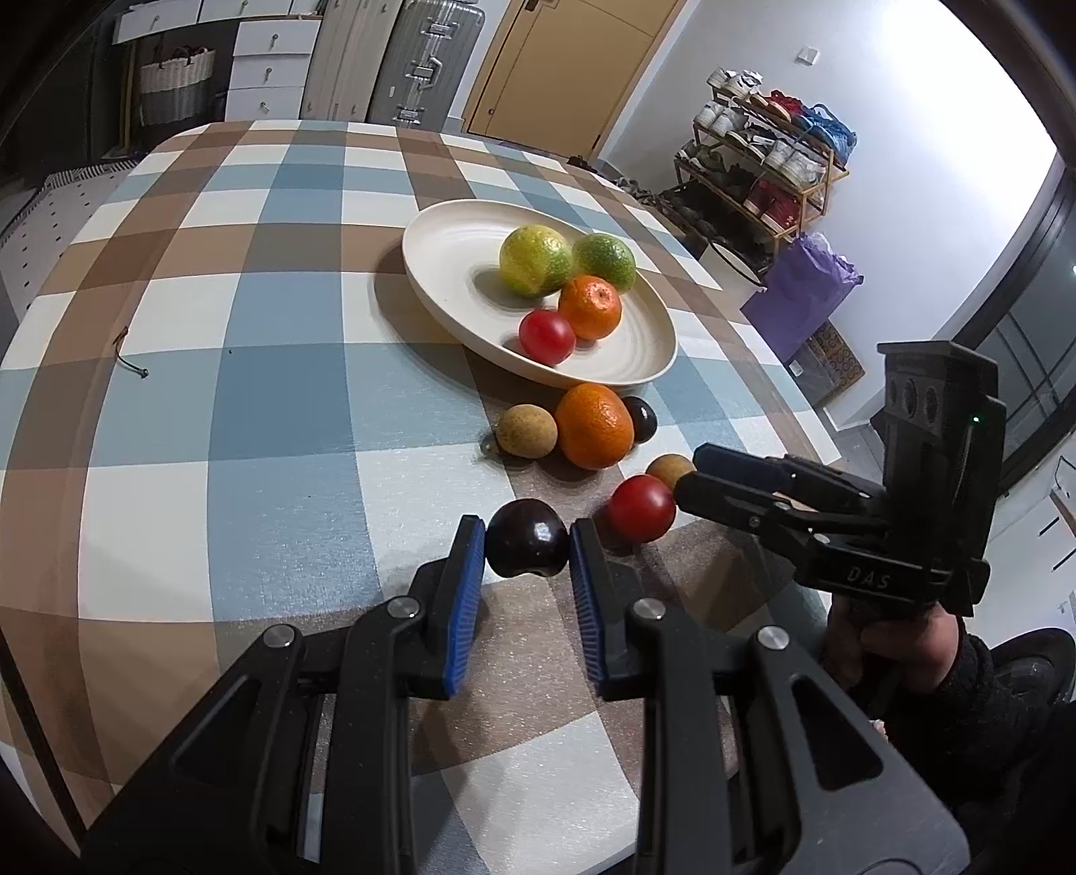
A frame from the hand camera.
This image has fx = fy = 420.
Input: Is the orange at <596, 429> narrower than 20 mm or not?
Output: no
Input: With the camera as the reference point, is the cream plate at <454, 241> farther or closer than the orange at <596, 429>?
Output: farther
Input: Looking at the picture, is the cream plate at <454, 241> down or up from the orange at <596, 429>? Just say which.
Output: up
